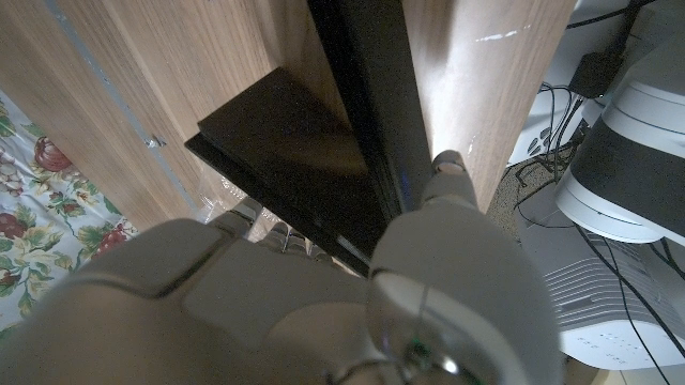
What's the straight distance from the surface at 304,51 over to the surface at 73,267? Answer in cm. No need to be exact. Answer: around 65 cm
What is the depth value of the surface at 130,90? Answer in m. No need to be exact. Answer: around 0.30 m
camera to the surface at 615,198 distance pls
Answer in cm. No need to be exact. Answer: around 36 cm
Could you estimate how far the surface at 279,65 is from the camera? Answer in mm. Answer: around 225 mm
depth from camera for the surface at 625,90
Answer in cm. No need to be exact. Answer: around 34 cm
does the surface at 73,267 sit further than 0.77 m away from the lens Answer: no
